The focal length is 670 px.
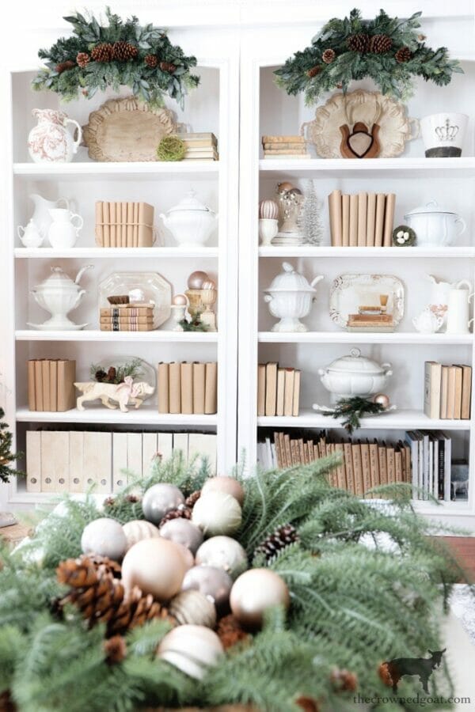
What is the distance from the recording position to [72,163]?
3.12 meters

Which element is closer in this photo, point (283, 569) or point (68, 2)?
point (283, 569)

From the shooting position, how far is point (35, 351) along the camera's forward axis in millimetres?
3422

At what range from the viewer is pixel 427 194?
10.7ft

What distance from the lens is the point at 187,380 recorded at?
10.2 feet

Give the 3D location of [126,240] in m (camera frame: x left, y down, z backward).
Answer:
(0.52, -0.54, -3.13)

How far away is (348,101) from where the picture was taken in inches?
125

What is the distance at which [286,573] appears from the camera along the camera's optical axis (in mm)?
859

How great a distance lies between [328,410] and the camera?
10.2ft

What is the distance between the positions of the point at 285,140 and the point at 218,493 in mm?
2318

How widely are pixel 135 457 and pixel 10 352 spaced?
76 cm

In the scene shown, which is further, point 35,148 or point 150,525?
point 35,148

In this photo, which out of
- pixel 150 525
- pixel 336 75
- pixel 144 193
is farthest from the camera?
pixel 144 193

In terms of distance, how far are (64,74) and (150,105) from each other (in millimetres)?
383

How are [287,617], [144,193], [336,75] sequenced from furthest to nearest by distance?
[144,193]
[336,75]
[287,617]

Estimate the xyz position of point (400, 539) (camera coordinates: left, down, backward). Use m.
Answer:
(-0.25, 0.29, -1.05)

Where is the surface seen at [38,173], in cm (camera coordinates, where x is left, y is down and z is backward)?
(92, -84, -312)

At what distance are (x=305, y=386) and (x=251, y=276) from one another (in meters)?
0.67

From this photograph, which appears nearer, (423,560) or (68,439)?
(423,560)

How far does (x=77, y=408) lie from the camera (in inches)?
127

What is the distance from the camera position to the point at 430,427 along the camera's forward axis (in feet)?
9.91

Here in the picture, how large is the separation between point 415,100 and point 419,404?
147 centimetres

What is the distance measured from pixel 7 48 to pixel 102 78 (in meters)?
0.56
